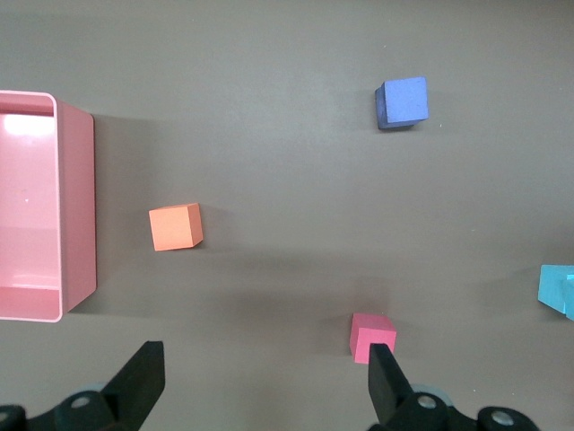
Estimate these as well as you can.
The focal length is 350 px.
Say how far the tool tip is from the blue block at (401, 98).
436 millimetres
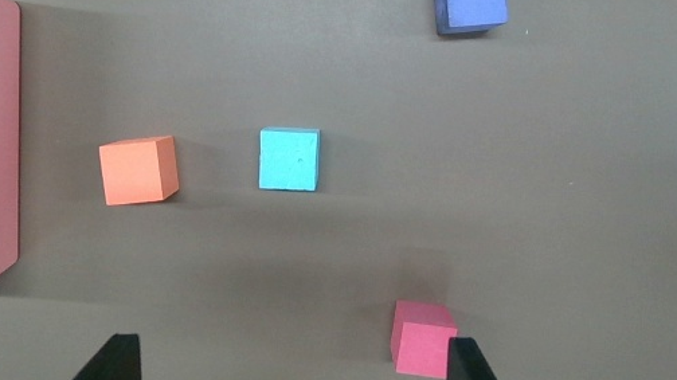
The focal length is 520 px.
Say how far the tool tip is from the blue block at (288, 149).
372 millimetres
